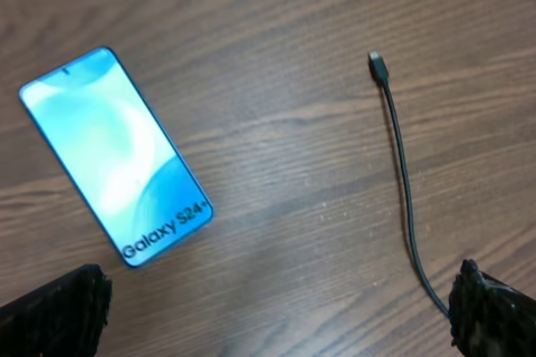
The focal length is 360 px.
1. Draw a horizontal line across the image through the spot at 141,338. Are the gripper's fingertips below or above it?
above
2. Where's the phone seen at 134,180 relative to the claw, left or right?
left
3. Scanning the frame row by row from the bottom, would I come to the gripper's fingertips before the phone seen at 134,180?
yes
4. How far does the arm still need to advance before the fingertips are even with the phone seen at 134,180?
about 16.4 cm
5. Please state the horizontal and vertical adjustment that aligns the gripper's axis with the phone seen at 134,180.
left: 11.2 cm and down: 6.2 cm
